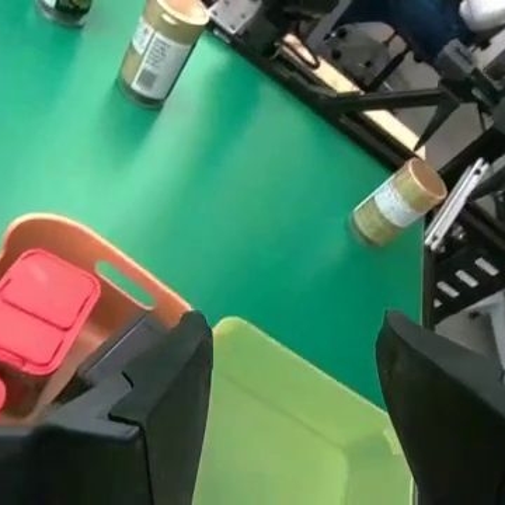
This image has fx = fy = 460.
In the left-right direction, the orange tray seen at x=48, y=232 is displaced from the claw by 13.4 centimeters left.
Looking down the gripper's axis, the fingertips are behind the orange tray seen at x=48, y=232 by 16.7 centimeters.
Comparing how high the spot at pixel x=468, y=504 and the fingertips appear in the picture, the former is lower.
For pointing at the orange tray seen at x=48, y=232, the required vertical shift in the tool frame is down.
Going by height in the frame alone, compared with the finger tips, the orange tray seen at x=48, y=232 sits higher.
